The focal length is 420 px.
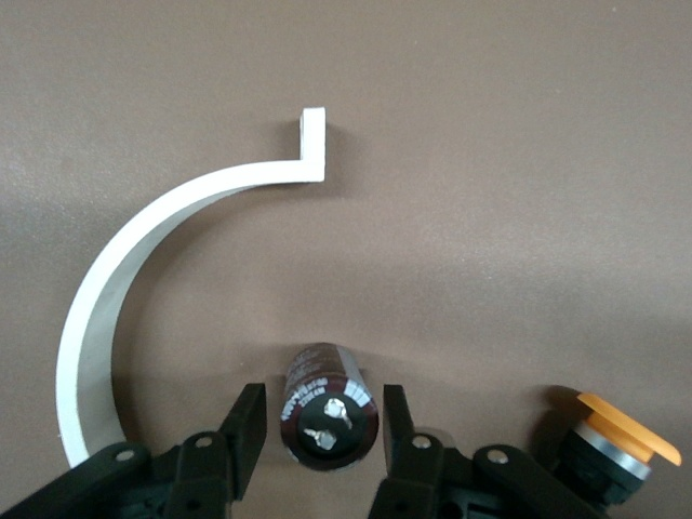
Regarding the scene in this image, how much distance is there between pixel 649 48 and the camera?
180mm

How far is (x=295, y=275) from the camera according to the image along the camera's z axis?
0.546 feet

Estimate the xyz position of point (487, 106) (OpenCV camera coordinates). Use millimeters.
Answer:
(57, -65, 173)

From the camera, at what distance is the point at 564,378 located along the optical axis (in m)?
0.182

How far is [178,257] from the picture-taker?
6.32 inches

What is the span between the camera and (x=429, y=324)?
17.4 cm

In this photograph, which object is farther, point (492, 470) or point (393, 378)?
point (393, 378)

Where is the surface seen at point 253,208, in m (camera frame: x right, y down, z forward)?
(-0.037, -0.022, 0.163)

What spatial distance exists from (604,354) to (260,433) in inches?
5.93

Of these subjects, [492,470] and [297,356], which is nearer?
[492,470]

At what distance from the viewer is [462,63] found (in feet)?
0.560

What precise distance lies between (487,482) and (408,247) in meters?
0.092

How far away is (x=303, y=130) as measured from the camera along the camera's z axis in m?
0.142

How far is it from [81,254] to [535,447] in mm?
202

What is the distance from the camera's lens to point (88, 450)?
0.453ft

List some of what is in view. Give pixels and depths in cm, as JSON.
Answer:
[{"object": "capacitor", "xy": [324, 402], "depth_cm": 12.1}, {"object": "white curved strip", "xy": [120, 270], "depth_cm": 14.0}]

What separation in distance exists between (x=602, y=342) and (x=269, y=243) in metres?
0.150

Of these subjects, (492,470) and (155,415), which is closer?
(492,470)
